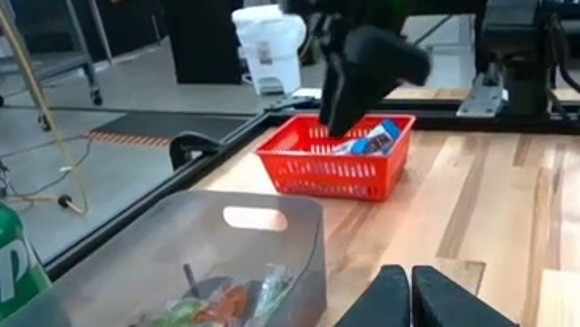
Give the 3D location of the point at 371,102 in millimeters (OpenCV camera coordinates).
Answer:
(71, -51, 434)

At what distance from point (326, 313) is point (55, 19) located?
472.7 centimetres

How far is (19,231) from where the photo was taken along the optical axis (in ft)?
1.207

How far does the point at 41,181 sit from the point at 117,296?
3043 mm

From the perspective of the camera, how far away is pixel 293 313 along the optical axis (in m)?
0.329

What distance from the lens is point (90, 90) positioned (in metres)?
4.892

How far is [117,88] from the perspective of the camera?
487.0 centimetres

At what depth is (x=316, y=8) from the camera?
1.336ft

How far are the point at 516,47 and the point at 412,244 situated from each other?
0.950 feet

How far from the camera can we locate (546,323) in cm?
32.0

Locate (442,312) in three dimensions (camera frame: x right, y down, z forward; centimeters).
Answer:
(2.4, 2.4, 7.7)

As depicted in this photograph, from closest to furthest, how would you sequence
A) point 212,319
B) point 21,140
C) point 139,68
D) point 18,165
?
point 212,319, point 18,165, point 21,140, point 139,68

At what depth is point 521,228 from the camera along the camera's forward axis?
426 millimetres

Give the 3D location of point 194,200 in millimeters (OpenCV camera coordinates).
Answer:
(-75, 30, 420)

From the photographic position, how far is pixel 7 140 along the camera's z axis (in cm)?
394.5

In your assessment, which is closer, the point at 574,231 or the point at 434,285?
the point at 434,285

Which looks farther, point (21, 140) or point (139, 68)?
point (139, 68)

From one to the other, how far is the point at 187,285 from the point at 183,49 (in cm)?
426.1

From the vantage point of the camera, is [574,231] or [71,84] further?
[71,84]

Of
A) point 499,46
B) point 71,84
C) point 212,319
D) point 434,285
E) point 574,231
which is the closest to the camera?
point 434,285

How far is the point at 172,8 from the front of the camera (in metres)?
4.369

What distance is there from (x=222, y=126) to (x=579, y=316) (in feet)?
10.797

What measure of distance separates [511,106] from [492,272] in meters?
0.309
